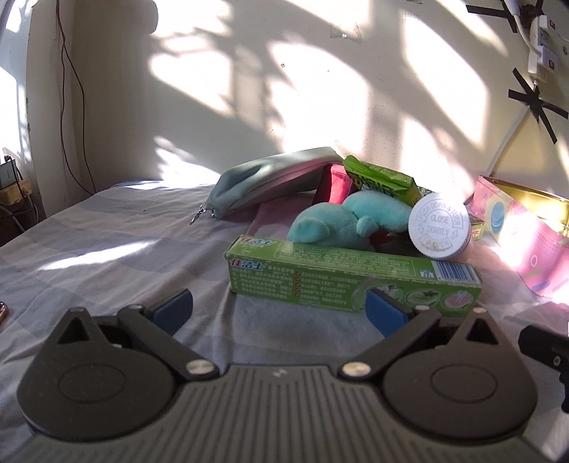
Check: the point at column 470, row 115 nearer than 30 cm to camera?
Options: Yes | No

No

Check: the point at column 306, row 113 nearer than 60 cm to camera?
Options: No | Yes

Yes

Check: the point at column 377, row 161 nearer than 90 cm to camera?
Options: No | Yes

Yes

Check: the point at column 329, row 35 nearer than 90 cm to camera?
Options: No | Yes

Yes

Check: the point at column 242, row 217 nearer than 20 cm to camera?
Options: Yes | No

No

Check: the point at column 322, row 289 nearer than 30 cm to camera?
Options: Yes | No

Yes

